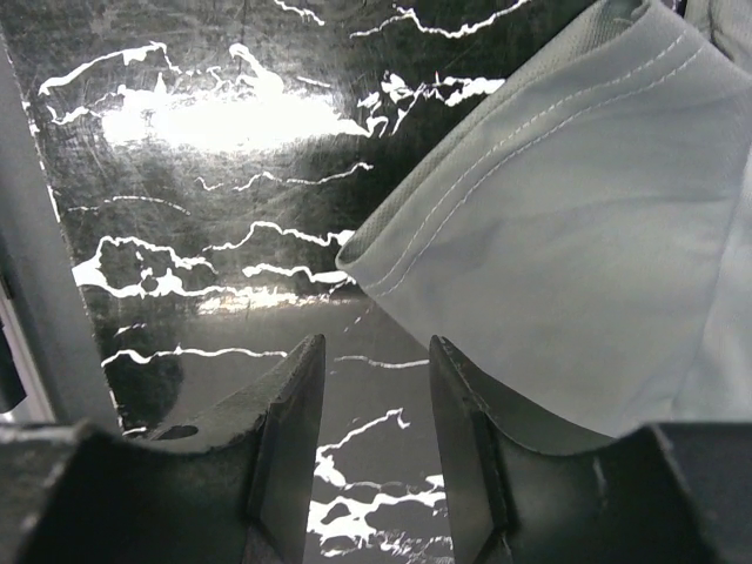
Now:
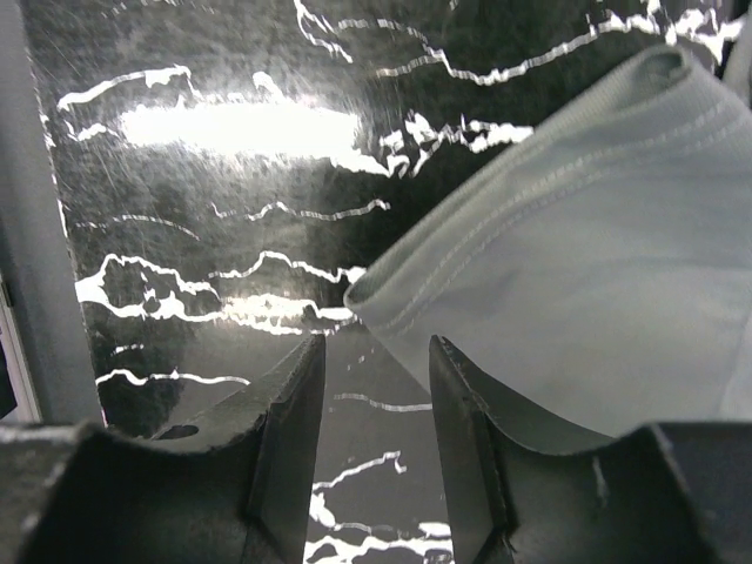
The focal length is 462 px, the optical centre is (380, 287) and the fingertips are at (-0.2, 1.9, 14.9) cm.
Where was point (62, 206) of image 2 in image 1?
[53, 191]
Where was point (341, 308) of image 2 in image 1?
[334, 271]
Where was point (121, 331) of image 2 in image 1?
[122, 312]
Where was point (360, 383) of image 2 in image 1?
[358, 344]
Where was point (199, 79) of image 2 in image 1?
[176, 54]
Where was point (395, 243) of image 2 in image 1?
[381, 203]
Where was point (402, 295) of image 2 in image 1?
[391, 252]
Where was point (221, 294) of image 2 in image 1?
[216, 267]
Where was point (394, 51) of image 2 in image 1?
[364, 11]
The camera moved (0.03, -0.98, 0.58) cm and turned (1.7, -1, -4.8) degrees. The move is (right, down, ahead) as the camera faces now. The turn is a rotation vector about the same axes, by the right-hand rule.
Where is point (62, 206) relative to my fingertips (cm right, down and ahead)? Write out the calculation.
In image 1: (53, 191)
Lens distortion: small
With the camera's turn undone = (53, 191) rotated by (-1.7, 1, 4.8) degrees = (75, 180)
Disparity in y = 180 - 206 = -26 px
Pixels from centre = 180 - 287 = -107 px
Depth = (focal length * move down - pixels from centre * move ahead) / disparity = (462 * (-0.98) - (-107) * 0.58) / (-26) = (-452.76 - (-62.06)) / (-26) = -390.7 / (-26) = 15.0 cm
Right of the camera ~ -10.5 cm
Down from the camera ~ -2.7 cm
Offset = (right, down, depth) - fingertips = (-10.5, -2.7, 15.0) - (-0.2, 1.9, 14.9) = (-10.3, -4.6, 0.1) cm
Between the fingers? no
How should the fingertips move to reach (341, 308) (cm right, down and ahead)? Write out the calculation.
In image 1: (334, 271)
Lens distortion: small
With the camera's turn undone = (334, 271) rotated by (-1.7, 1, 4.8) degrees = (343, 281)
Disparity in y = 281 - 308 = -27 px
Pixels from centre = 281 - 287 = -6 px
Depth = (focal length * move down - pixels from centre * move ahead) / disparity = (462 * (-0.98) - (-6) * 0.58) / (-27) = (-452.76 - (-3.48)) / (-27) = -449.28 / (-27) = 16.6 cm
Right of the camera = (x - centre x) * depth / focal length = (341 - 380) * 16.6 / 462 = -1.4 cm
Down from the camera = (y - centre y) * depth / focal length = (308 - 287) * 16.6 / 462 = 0.8 cm
Offset = (right, down, depth) - fingertips = (-1.4, 0.8, 16.6) - (-0.2, 1.9, 14.9) = (-1.2, -1.1, 1.7) cm
Between the fingers? no
